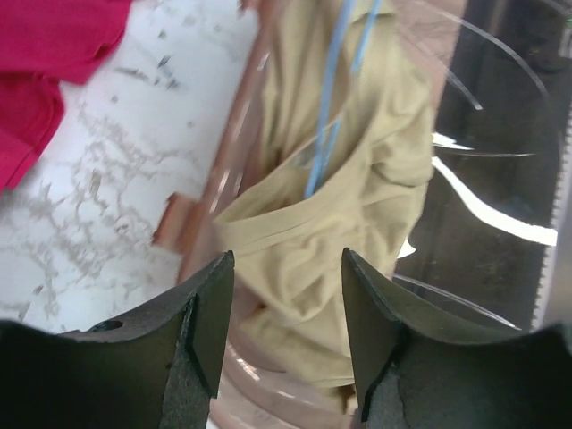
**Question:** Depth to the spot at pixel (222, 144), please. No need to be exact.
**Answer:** It's about 24cm away.

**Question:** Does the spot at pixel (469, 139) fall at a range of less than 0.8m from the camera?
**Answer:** yes

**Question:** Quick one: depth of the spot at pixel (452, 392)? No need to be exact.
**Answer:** Roughly 5cm.

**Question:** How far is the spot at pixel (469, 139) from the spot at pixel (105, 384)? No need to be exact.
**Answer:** It comes to 40cm.

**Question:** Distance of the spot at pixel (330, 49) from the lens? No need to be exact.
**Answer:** Maybe 24cm.

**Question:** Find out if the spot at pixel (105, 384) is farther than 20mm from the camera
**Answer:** yes

